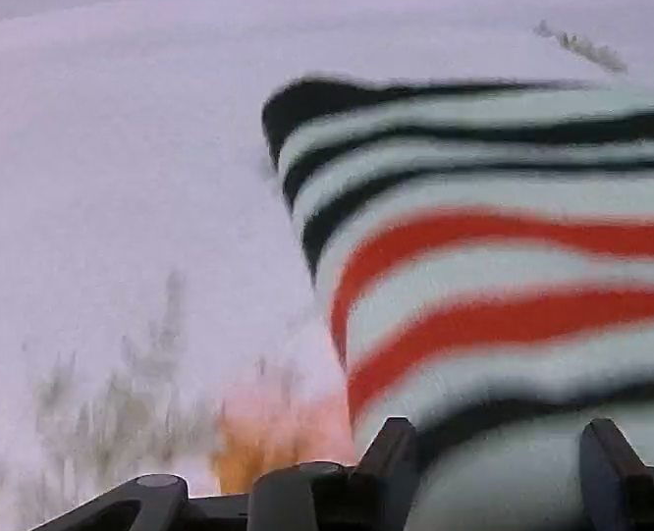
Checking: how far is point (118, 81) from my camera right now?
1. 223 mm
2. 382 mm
2.
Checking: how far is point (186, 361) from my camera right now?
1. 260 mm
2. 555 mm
1.
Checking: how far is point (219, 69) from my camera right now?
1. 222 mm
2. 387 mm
2.
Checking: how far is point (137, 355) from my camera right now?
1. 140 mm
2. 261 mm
2.
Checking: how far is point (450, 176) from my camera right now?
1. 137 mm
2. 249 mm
2.
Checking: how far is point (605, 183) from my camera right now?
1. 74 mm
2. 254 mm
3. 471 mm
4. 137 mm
2.
